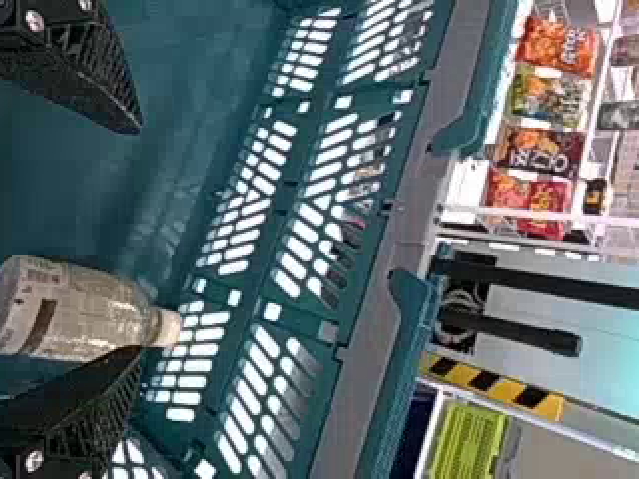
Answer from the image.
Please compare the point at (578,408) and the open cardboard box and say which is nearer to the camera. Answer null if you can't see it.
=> null
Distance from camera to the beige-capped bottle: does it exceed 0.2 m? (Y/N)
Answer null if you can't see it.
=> Y.
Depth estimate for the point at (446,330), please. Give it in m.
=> Approximately 2.08 m.
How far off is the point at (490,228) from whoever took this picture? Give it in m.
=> Approximately 1.24 m.
